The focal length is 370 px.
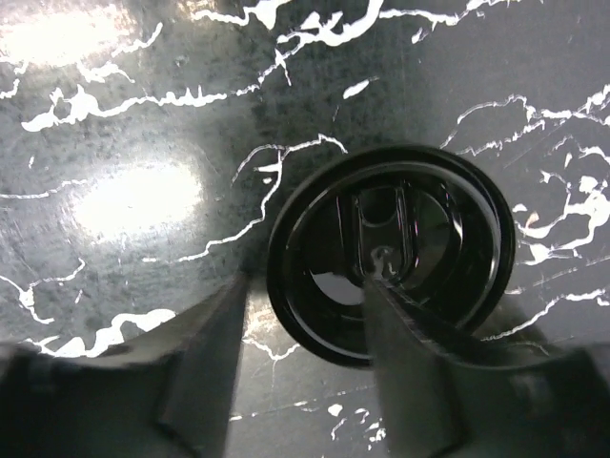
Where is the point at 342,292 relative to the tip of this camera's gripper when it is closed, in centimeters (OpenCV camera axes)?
(1.6, 0.6, 0.8)

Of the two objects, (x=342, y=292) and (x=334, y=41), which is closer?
(x=334, y=41)

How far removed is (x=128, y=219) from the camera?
5.54 inches

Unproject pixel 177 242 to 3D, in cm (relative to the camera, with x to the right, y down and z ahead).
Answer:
(-5.1, 0.4, 14.5)

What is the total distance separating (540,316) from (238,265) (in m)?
0.14

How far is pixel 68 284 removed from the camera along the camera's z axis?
0.478 ft

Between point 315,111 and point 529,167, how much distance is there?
90mm

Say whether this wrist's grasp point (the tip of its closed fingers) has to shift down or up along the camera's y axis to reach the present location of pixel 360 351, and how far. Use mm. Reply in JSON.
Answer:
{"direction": "down", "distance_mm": 27}

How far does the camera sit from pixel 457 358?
0.07m

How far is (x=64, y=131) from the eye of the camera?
0.423 feet

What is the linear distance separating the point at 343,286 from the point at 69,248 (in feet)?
0.36

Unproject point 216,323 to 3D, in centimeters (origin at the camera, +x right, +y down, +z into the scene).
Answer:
(-2.3, 2.3, 9.5)

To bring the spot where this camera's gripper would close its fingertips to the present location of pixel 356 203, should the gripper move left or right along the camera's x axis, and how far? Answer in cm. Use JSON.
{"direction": "right", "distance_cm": 1.9}

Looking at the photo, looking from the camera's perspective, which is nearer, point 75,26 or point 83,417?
point 83,417

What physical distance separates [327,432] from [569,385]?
0.17m

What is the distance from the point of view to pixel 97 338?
0.15 m

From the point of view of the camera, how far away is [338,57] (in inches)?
5.16

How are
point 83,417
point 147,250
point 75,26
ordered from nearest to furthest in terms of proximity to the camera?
point 83,417
point 75,26
point 147,250

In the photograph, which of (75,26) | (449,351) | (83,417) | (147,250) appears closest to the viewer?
(83,417)

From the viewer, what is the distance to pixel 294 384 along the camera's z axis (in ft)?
0.56

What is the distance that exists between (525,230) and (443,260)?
41 mm

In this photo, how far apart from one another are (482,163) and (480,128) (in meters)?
0.01

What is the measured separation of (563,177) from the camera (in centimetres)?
15.4

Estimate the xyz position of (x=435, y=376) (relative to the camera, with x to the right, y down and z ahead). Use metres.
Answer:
(0.021, 0.024, 0.062)

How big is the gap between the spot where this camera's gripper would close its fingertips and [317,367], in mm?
47

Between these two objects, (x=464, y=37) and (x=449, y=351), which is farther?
(x=464, y=37)

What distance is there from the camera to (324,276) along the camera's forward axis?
0.501 ft
